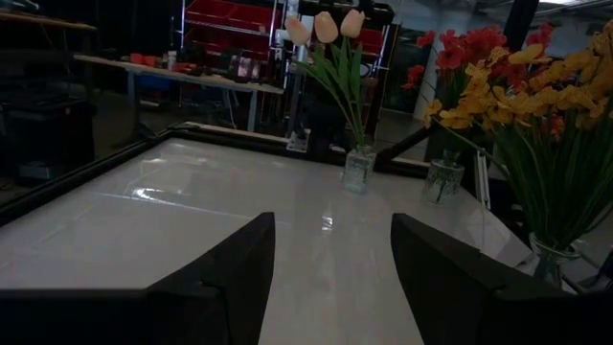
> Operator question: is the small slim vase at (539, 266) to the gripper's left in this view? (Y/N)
N.
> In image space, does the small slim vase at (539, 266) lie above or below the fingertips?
Below.
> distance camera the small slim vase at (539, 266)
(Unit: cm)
31.7 centimeters.
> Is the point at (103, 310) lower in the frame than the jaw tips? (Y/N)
Y.
